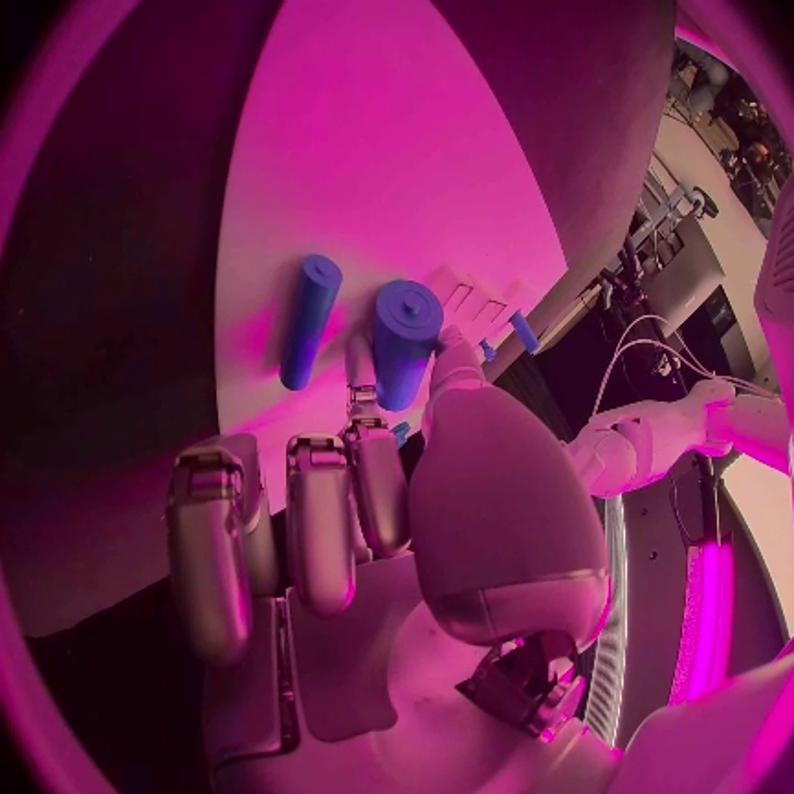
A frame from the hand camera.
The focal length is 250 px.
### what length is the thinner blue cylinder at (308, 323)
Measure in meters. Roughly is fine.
about 0.05 m

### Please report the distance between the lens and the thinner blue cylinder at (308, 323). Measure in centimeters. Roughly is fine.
about 8 cm

